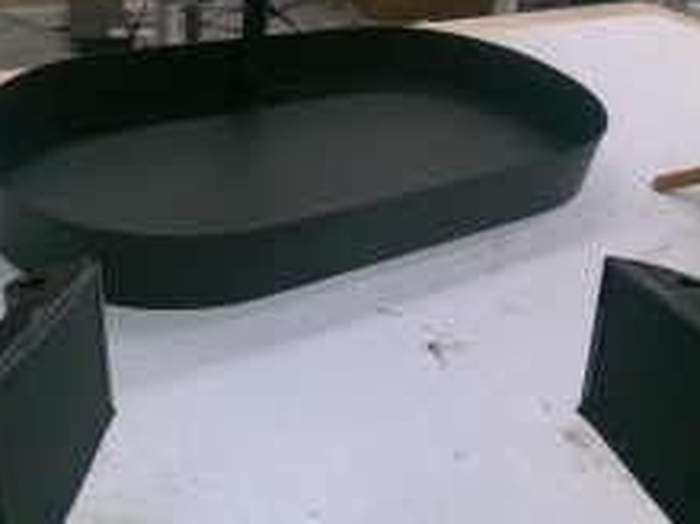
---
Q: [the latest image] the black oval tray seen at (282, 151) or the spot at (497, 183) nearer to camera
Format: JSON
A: {"result": "spot at (497, 183)"}
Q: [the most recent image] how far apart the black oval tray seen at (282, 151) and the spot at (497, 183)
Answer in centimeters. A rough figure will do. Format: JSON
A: {"result_cm": 10}
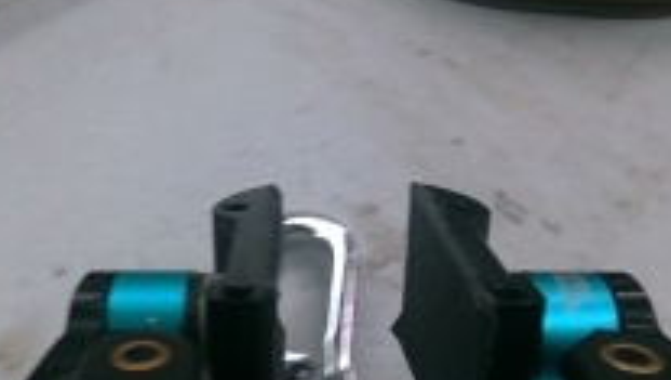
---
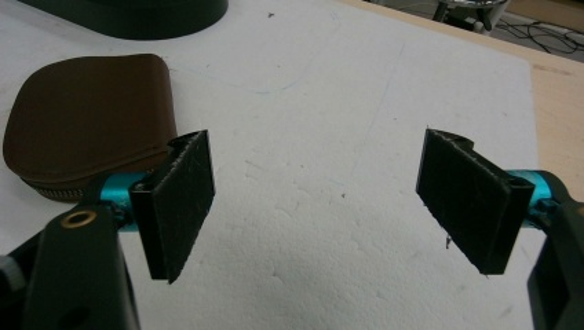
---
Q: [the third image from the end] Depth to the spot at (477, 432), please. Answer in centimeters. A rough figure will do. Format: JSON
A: {"result_cm": 21}
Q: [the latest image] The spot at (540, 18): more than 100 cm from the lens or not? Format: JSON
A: {"result": true}
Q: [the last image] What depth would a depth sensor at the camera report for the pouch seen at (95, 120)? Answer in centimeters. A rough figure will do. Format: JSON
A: {"result_cm": 17}
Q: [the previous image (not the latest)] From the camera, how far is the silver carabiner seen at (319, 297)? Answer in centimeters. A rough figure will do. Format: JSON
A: {"result_cm": 13}
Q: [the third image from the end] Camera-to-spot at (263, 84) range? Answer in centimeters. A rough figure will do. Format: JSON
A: {"result_cm": 37}
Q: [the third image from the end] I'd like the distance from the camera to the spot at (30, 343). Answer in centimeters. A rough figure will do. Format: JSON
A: {"result_cm": 8}
